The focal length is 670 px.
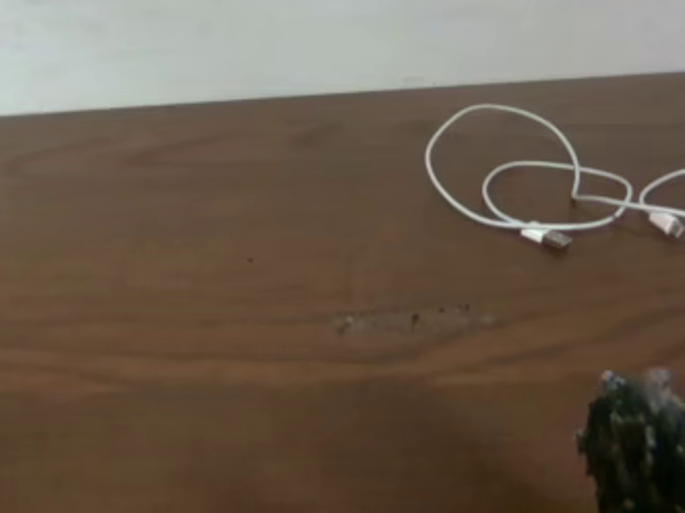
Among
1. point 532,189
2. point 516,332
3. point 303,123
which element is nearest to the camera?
point 516,332

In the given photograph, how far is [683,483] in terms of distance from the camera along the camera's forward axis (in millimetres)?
83

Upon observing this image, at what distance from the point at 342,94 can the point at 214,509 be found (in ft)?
1.38

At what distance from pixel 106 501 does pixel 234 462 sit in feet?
0.18

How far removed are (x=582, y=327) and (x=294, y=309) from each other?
146mm

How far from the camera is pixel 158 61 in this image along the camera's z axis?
0.57m

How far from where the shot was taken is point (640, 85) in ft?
1.98

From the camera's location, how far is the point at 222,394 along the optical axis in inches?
12.72

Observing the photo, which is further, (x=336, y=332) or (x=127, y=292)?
(x=127, y=292)

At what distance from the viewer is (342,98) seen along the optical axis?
1.968 ft

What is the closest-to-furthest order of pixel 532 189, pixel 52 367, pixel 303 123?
pixel 52 367, pixel 532 189, pixel 303 123

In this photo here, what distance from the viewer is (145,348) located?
0.35 metres

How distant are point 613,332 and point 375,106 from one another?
30.0 cm

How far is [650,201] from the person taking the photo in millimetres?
456

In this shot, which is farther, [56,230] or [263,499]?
[56,230]

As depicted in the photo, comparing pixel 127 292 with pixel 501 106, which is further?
pixel 501 106

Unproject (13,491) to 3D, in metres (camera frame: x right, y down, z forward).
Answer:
(-0.141, 0.102, 0.277)

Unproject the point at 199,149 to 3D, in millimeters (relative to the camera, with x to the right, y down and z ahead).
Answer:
(-116, -86, 529)

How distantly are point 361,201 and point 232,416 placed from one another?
19.6 cm

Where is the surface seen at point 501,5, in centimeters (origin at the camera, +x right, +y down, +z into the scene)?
(13.1, -21.1, 57.6)

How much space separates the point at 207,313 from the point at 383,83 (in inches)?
12.67

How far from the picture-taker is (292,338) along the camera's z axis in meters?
0.35

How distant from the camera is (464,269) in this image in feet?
1.32
